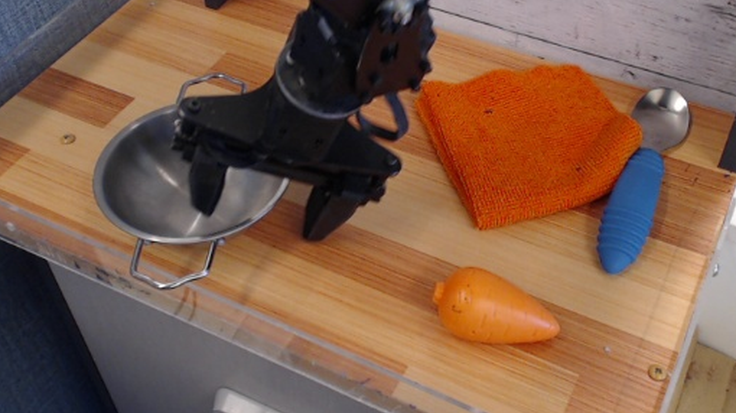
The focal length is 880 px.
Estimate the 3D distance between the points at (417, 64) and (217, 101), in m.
0.100
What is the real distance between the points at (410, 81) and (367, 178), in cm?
7.2
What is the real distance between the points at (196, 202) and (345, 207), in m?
0.072
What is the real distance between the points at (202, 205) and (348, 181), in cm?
7.3
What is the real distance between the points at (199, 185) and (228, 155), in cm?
2.2
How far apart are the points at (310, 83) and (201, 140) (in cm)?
7.3
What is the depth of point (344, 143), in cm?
40.3
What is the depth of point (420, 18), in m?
0.313
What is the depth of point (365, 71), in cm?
32.6
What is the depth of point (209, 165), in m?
0.393
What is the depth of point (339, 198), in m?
0.408
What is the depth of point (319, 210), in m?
0.428
